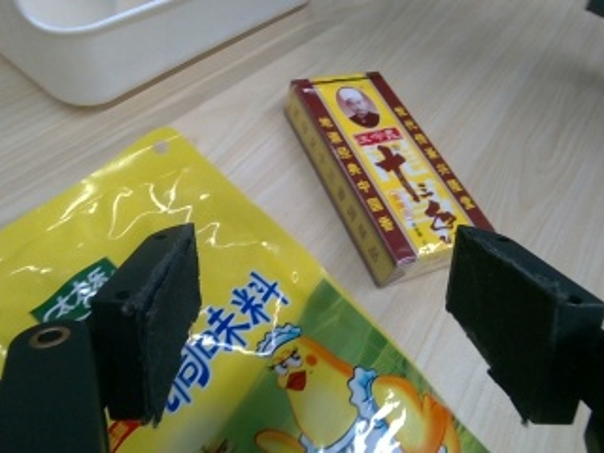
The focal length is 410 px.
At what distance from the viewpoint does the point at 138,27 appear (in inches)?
7.55

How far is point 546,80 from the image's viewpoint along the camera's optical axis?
1.084ft

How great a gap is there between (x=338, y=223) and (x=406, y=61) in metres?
0.16

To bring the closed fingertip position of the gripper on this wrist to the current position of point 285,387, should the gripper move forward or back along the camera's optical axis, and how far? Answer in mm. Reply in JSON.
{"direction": "forward", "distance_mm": 23}

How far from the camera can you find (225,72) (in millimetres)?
254

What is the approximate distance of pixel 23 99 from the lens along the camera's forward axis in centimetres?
20.9

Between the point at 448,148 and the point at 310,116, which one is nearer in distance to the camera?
the point at 310,116

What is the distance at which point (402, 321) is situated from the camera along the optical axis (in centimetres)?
18.6

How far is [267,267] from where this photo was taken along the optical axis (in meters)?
0.17

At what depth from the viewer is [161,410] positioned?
0.238ft

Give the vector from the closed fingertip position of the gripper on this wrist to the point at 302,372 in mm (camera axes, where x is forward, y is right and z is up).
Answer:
(27, -6, -43)

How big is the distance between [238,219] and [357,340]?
0.232 feet

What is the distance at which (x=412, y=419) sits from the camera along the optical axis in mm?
142

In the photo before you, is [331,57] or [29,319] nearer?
[29,319]

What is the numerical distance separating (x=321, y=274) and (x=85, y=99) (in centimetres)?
14.7

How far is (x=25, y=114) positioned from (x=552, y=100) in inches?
13.84

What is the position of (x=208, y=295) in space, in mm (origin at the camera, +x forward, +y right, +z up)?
(153, -35, -26)

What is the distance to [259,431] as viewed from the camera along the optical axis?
5.04 inches

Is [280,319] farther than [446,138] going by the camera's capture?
No

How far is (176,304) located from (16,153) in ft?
0.54

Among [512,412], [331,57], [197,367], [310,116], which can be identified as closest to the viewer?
[197,367]

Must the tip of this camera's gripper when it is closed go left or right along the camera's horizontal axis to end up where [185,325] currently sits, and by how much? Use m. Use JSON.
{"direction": "left", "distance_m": 0.031}

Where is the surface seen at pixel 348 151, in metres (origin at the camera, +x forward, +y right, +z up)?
(0.205, 0.023, 0.037)

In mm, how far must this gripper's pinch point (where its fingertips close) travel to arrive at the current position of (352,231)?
90

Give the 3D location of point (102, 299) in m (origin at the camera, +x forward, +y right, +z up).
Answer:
(0.066, -0.033, -0.012)

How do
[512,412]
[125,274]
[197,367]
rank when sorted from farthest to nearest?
[512,412] > [197,367] > [125,274]

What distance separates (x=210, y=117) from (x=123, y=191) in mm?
76
